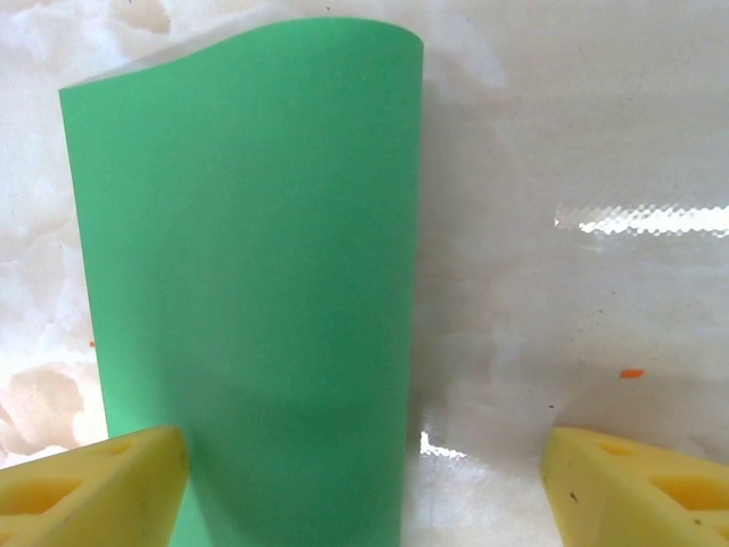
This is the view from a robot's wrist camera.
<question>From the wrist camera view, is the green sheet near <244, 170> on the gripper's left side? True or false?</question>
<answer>true</answer>
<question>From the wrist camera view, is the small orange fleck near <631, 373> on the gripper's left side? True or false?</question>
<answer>false</answer>
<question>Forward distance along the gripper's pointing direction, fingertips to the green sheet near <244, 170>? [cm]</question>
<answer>2.2 centimeters</answer>
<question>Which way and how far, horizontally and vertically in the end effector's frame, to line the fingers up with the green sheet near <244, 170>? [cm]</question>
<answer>left: 2.5 centimeters / up: 5.3 centimeters</answer>
